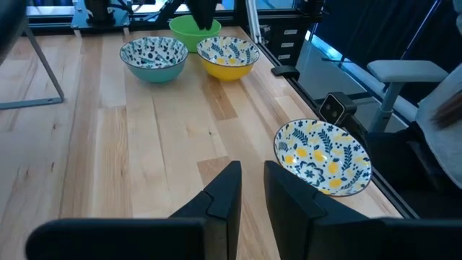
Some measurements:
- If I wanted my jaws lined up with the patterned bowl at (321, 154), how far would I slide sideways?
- 117 mm right
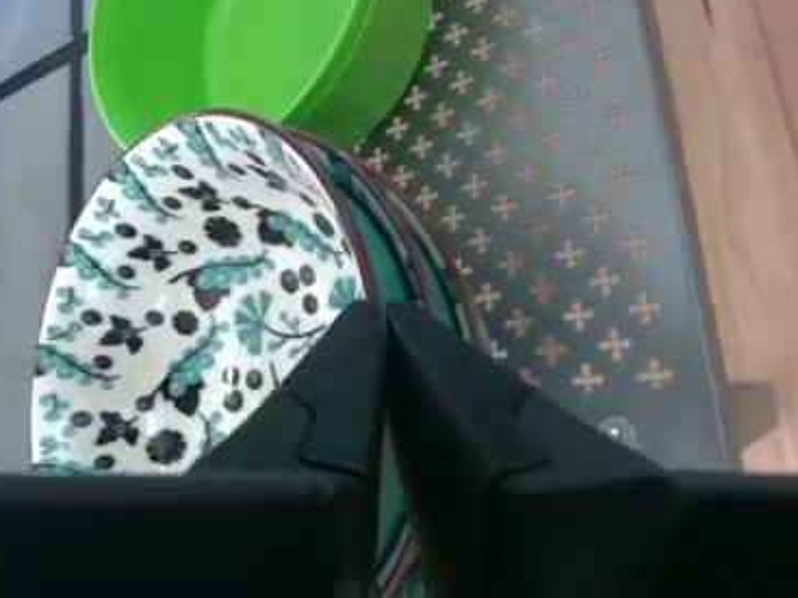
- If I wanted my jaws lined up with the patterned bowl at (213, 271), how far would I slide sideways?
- 39 mm left
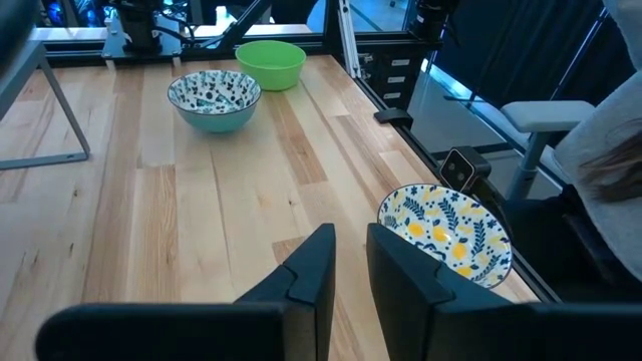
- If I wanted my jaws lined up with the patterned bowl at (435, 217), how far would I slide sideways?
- 108 mm right
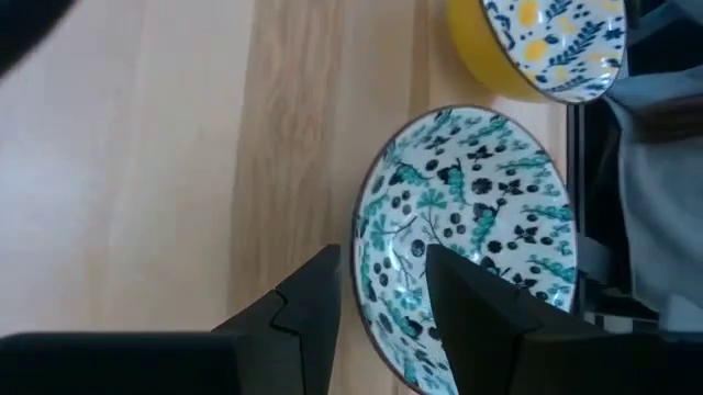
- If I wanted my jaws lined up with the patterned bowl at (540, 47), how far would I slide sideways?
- 112 mm right
